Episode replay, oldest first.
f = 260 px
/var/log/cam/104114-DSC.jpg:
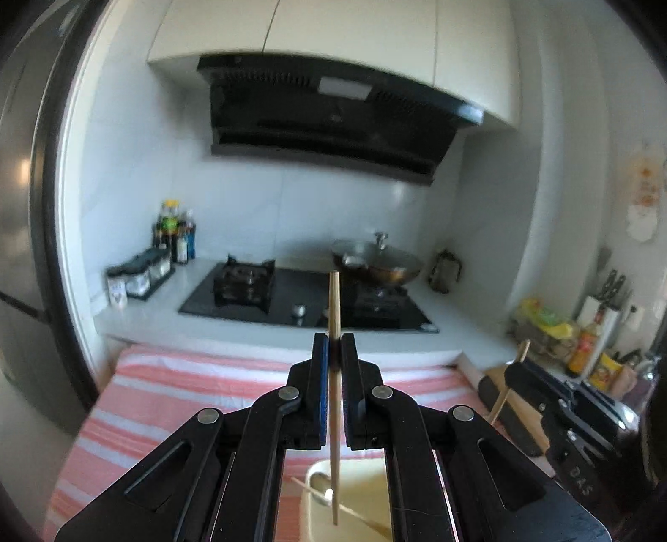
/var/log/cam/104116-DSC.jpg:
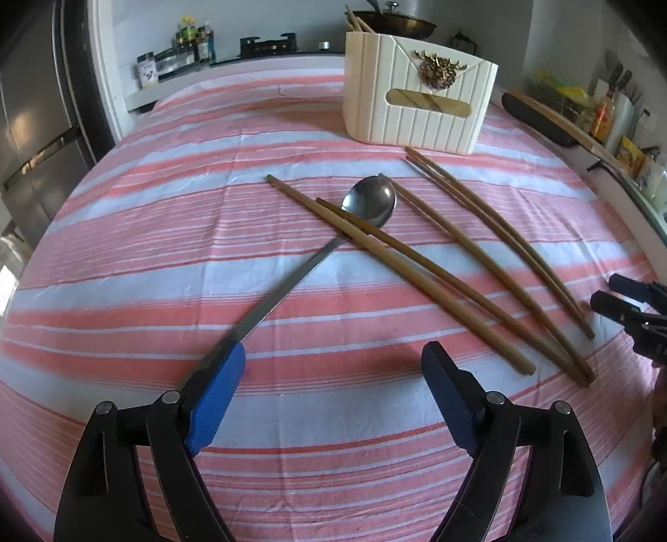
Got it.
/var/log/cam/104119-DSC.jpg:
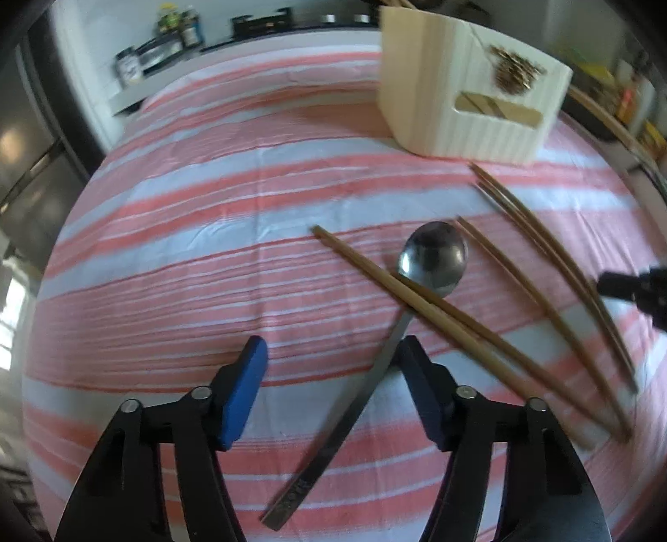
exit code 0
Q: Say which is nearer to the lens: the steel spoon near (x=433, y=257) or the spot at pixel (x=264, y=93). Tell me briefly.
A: The steel spoon near (x=433, y=257).
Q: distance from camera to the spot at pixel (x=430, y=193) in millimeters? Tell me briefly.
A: Estimated at 172 mm.
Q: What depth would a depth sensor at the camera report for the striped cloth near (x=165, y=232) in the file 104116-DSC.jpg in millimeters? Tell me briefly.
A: 166 mm, roughly.
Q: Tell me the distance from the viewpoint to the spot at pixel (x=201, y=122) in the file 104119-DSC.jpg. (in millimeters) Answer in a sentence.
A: I'd say 257 mm.
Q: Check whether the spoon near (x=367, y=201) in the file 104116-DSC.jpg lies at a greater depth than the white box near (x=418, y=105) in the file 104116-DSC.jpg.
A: no
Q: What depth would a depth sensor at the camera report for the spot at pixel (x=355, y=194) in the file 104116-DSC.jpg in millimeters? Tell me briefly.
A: Close to 172 mm.
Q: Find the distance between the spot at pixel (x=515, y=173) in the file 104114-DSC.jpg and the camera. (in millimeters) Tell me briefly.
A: 717 mm, roughly.
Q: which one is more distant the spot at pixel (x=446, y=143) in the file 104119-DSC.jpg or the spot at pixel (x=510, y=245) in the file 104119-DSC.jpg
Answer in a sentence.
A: It's the spot at pixel (x=446, y=143) in the file 104119-DSC.jpg.
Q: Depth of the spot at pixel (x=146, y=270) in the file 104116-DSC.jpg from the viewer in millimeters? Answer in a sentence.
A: It's about 144 mm away.
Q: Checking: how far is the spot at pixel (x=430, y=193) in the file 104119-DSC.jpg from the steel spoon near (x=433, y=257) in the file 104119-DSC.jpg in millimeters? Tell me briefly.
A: ~71 mm
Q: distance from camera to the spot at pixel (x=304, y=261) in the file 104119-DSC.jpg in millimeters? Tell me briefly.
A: Maybe 146 mm.
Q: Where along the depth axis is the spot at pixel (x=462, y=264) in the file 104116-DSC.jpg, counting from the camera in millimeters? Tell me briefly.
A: Close to 155 mm.
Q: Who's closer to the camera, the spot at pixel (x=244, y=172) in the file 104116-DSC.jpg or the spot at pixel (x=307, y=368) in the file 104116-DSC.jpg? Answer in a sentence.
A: The spot at pixel (x=307, y=368) in the file 104116-DSC.jpg is the nearer one.
